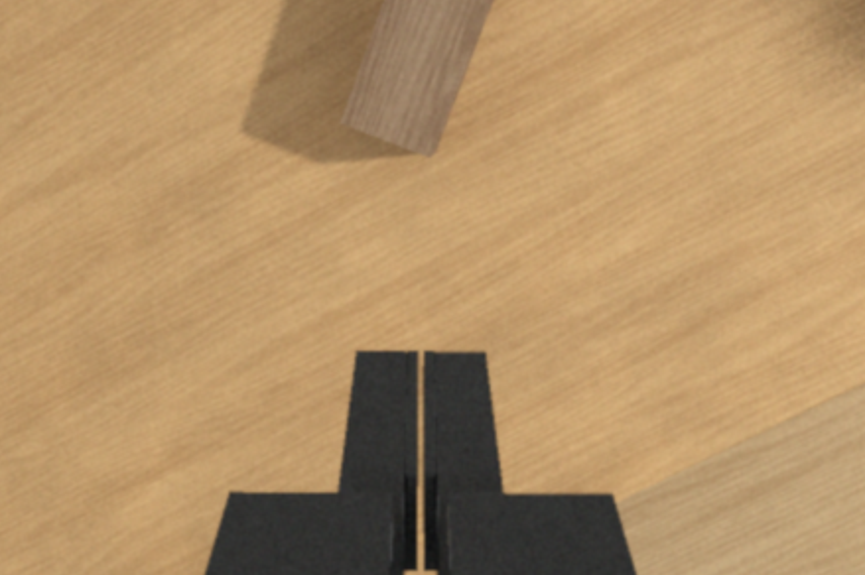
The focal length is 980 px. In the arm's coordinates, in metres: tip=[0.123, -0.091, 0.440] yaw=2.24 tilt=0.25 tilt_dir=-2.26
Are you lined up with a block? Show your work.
Block: at (430, 24)
Where the gripper would land: (458, 195)
Offset right in the picture: about -0.012 m
Offset up in the picture: about 0.077 m
Picture right, in the arm's axes = (cos(yaw), sin(yaw)) = (cos(2.24), sin(2.24)) = (-0.620, 0.784)
Picture up, in the arm's axes = (-sin(yaw), cos(yaw)) = (-0.784, -0.620)
Move = offset right * picture right + offset up * picture up = -0.012 * (-0.620, 0.784) + 0.077 * (-0.784, -0.620) = (-0.053, -0.057) m
New position = tip + move = (0.123, -0.091) + (-0.053, -0.057) = (0.070, -0.148) m
Distance to move = sqrt((-0.053)^2 + (-0.057)^2) = 0.078 m
Lined up (within 0.02 m)? 0.078 >= 0.02, so no
